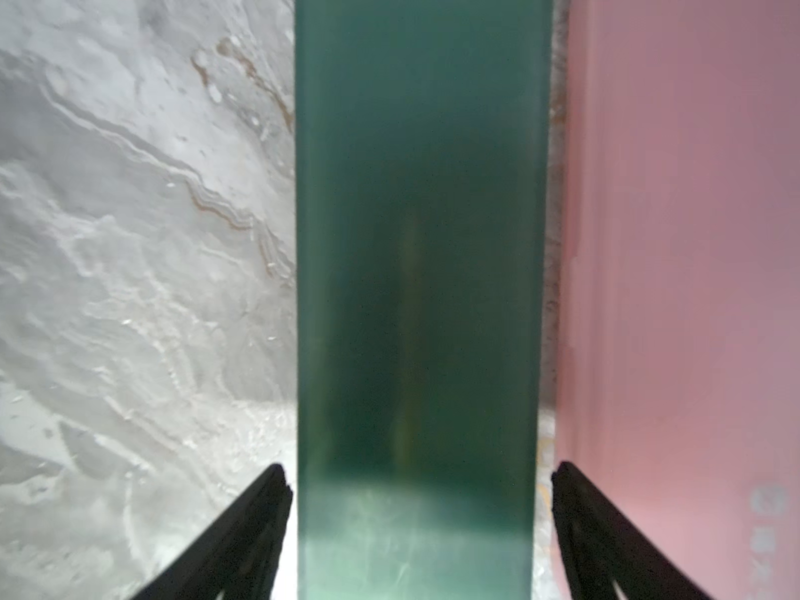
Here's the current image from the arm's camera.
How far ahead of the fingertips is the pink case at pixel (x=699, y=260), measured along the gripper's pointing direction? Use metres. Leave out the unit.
0.043
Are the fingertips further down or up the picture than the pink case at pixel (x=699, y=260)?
down
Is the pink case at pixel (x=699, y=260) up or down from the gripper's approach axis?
up
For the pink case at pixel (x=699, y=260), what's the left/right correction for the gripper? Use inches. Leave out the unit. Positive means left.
-3.6
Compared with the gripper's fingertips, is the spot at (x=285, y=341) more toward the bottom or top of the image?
top
